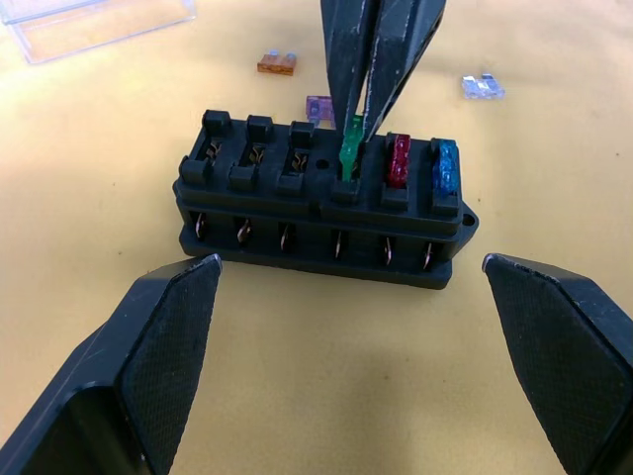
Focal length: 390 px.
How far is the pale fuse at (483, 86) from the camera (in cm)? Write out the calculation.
Actual size ≈ 2.1 cm
Opposite edges: (462, 86), (500, 86)
Apparent size = 500 - 462 = 38 px
Distance = focal length * actual size / apparent size = 390 * 2.1 / 38 = 21.6 cm
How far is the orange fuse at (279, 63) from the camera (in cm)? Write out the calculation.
Actual size ≈ 2.0 cm
Opposite edges: (259, 61), (295, 65)
Apparent size = sqrt((295 - 259)^2 + (65 - 61)^2) = 36 px
Distance = focal length * actual size / apparent size = 390 * 2.0 / 36 = 21.7 cm
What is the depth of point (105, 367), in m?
0.056
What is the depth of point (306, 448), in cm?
11.2
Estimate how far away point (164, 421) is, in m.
0.067
